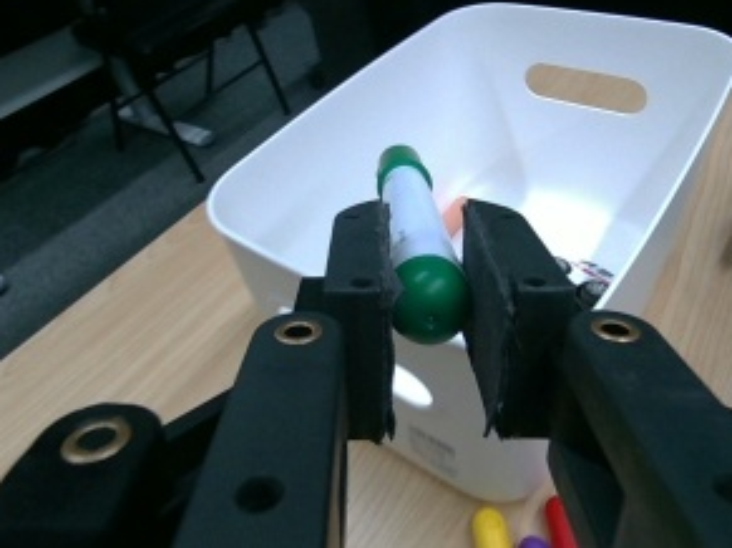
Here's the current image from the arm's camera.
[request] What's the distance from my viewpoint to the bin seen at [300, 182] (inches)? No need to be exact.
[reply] Approx. 12 inches.
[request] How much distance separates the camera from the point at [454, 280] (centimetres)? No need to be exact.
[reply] Approx. 10 centimetres.
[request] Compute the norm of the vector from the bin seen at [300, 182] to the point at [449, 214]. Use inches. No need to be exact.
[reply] Approx. 6 inches.
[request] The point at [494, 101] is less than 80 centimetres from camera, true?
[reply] Yes.
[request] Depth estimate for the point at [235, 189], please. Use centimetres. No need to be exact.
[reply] Approx. 27 centimetres.
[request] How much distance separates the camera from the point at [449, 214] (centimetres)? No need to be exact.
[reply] Approx. 42 centimetres.
